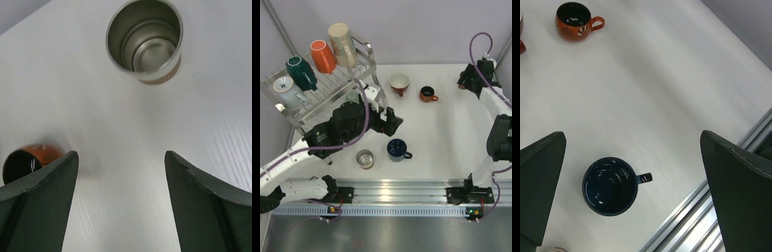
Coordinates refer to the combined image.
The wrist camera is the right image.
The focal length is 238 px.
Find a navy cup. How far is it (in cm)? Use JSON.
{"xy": [610, 185], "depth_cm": 43.0}
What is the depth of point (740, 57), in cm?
66.3
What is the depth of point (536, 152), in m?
0.108
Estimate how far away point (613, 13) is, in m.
0.621
